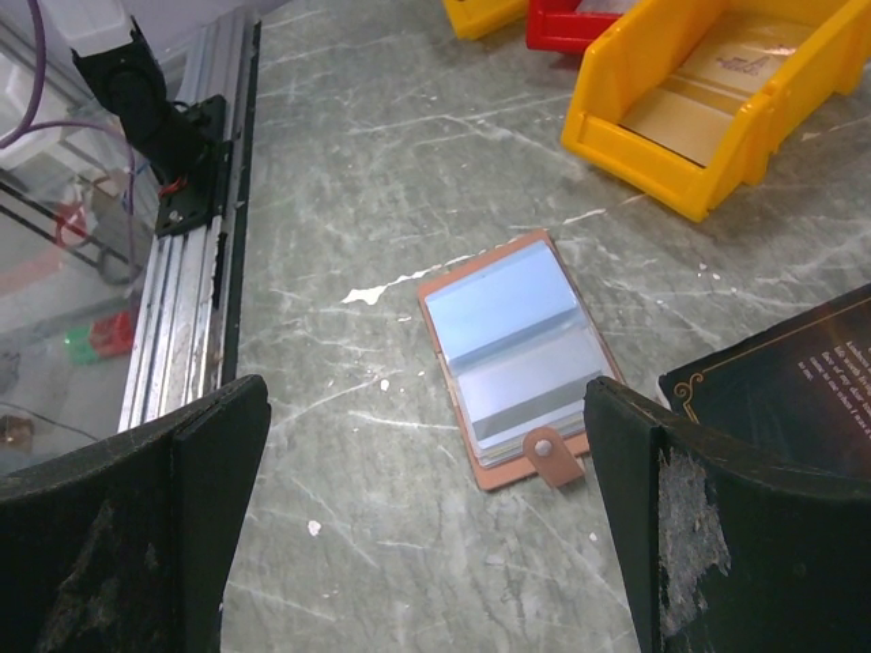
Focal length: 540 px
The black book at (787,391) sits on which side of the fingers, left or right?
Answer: right
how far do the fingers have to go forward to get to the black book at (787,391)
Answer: 2.6 in
